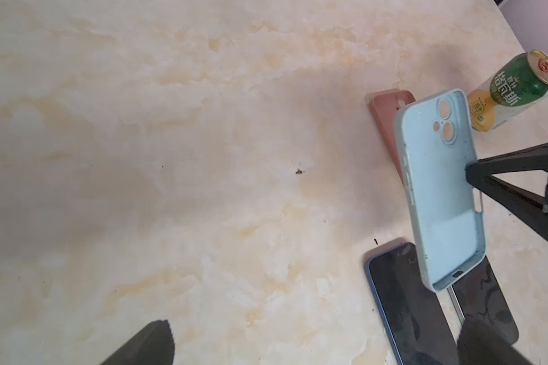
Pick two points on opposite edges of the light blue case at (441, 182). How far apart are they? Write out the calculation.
True size: about 14.9 cm
Opposite edges: (427, 98), (458, 279)
Apparent size = sqrt((458 - 427)^2 + (279 - 98)^2) = 184 px
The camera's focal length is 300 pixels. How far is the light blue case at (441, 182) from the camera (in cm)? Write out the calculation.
Distance from the camera = focal length * true size / apparent size = 300 * 14.9 / 184 = 24.3 cm
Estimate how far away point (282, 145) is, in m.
0.351
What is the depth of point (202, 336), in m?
0.256
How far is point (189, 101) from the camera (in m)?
0.330
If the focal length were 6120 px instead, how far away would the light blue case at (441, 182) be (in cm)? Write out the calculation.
Distance from the camera = focal length * true size / apparent size = 6120 * 14.9 / 184 = 495.6 cm
